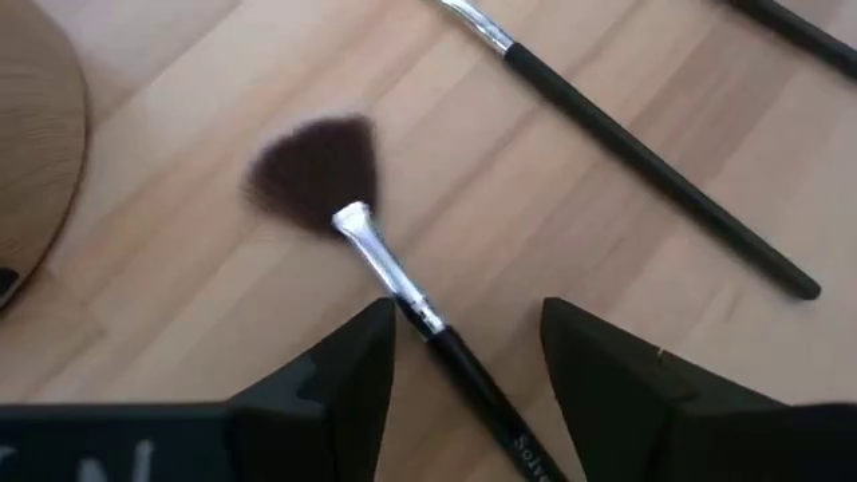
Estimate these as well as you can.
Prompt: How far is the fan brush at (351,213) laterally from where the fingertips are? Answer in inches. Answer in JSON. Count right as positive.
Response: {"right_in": -1.2}

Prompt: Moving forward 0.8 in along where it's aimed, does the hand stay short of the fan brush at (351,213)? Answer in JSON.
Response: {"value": false}

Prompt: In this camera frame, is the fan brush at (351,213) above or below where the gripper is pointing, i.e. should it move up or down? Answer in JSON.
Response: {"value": "up"}

